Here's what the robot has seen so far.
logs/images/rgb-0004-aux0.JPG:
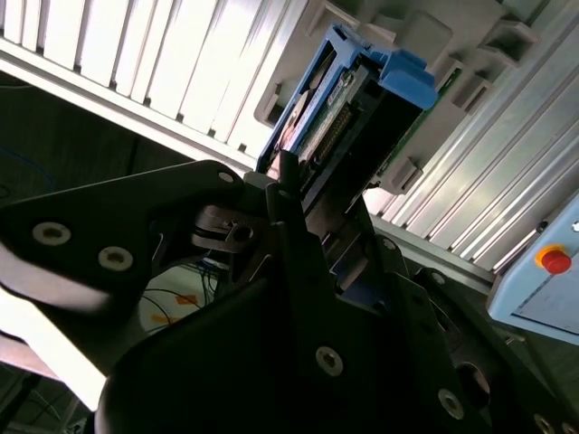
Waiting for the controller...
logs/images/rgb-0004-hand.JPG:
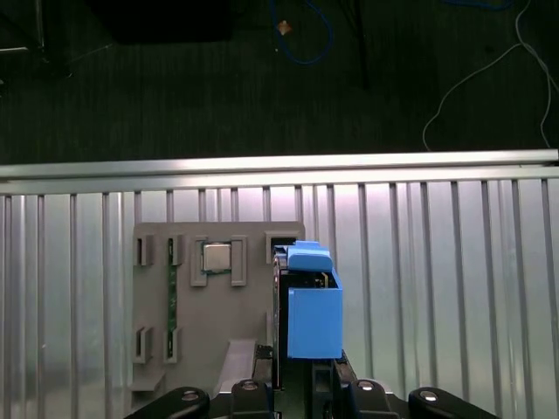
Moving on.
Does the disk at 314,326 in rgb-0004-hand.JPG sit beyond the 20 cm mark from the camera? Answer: No.
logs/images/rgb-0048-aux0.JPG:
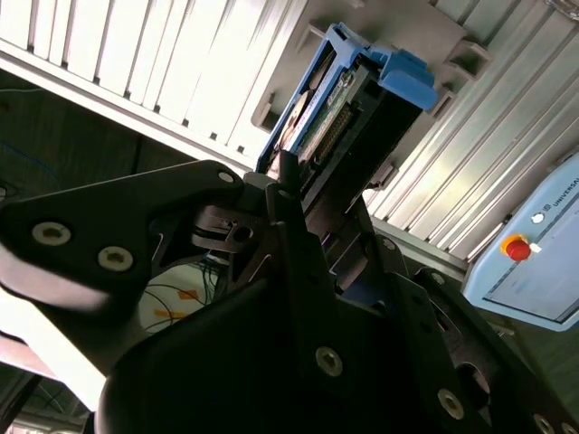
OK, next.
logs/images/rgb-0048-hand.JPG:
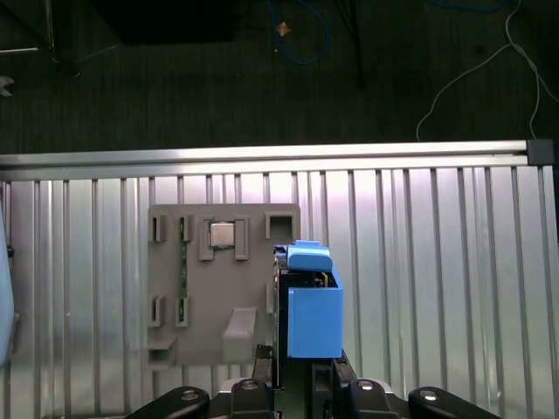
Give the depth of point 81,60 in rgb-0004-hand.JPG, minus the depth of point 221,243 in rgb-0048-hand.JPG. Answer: 75.4 cm.
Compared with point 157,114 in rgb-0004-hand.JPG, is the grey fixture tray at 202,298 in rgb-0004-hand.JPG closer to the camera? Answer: Yes.
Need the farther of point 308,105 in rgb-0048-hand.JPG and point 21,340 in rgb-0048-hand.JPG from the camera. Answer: Point 308,105 in rgb-0048-hand.JPG.
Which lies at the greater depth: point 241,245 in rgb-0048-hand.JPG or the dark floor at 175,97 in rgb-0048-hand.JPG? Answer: The dark floor at 175,97 in rgb-0048-hand.JPG.
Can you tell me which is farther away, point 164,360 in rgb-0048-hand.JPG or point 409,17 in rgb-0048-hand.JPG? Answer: Point 409,17 in rgb-0048-hand.JPG.
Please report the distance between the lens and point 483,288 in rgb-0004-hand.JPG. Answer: About 43.0 cm.
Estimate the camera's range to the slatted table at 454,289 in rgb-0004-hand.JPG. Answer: About 42.9 cm.
